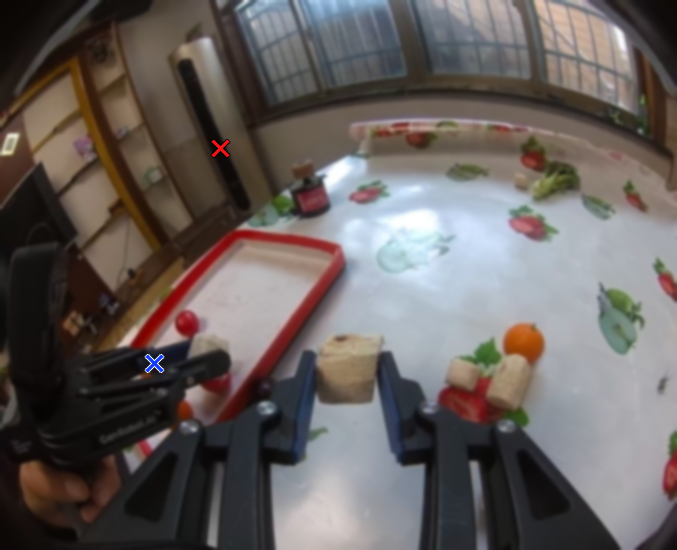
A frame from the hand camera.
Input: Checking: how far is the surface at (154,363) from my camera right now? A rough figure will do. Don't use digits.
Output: fifteen centimetres
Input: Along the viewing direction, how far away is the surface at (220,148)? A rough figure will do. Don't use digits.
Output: one hundred fifty centimetres
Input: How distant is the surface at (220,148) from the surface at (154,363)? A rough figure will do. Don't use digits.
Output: one hundred eighty-seven centimetres
